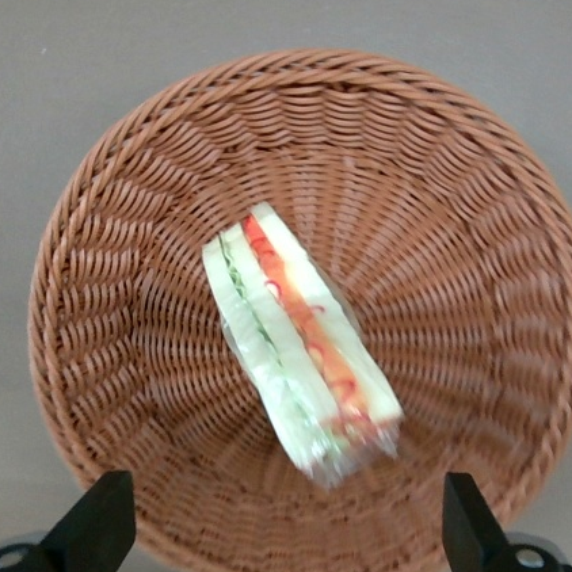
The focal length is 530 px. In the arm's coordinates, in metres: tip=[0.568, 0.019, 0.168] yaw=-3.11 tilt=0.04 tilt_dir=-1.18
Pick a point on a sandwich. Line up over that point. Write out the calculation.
Sandwich: at (302, 347)
Where the gripper would land: (301, 434)
Error right in the picture ≈ 0.000 m
Error up in the picture ≈ 0.029 m
Picture right, in the arm's axes = (cos(yaw), sin(yaw)) = (cos(-3.11), sin(-3.11)) = (-1.000, -0.032)
Picture up, in the arm's axes = (-sin(yaw), cos(yaw)) = (0.032, -1.000)
Move = error right × picture right + error up × picture up = 0.000 × (-1.000, -0.032) + 0.029 × (0.032, -1.000) = (0.001, -0.029) m
Target = tip + move = (0.568, 0.019) + (0.001, -0.029) = (0.569, -0.010) m
Length of the move = √(0.001² + (-0.029)²) = 0.029 m
Already lined up (within 0.02 m)? 0.029 ≥ 0.02, so no
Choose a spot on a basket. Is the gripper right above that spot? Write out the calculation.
Basket: at (504, 251)
Where the gripper would land: (301, 434)
Error right in the picture ≈ 0.108 m
Error up in the picture ≈ 0.068 m
Picture right, in the arm's axes = (cos(yaw), sin(yaw)) = (cos(-3.11), sin(-3.11)) = (-1.000, -0.032)
Picture up, in the arm's axes = (-sin(yaw), cos(yaw)) = (0.032, -1.000)
Move = error right × picture right + error up × picture up = 0.108 × (-1.000, -0.032) + 0.068 × (0.032, -1.000) = (-0.106, -0.071) m
Target = tip + move = (0.568, 0.019) + (-0.106, -0.071) = (0.462, -0.052) m
Length of the move = √((-0.106)² + (-0.071)²) = 0.128 m
Lined up (within 0.02 m)? 0.128 ≥ 0.02, so no
